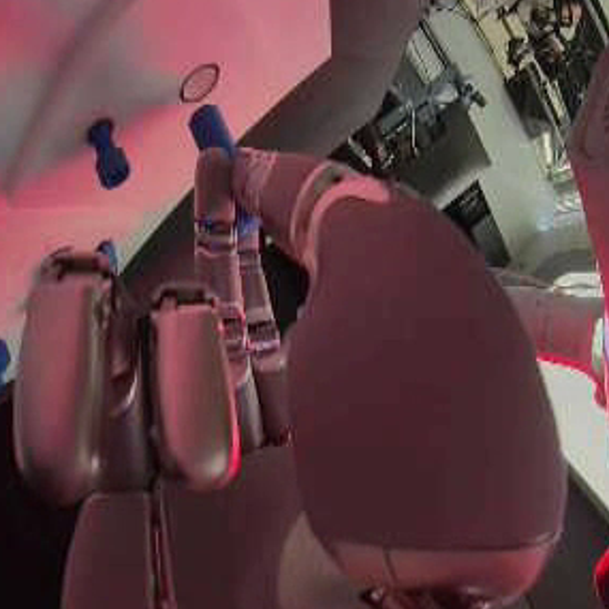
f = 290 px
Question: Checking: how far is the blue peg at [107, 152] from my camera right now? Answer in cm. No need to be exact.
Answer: 9 cm

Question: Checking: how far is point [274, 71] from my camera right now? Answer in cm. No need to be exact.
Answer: 16 cm

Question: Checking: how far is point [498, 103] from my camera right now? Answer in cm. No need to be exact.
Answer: 195 cm

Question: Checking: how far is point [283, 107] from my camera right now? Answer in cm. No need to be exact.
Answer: 22 cm

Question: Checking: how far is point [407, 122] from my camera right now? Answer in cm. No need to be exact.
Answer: 121 cm

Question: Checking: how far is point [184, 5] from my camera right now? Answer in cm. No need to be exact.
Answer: 7 cm

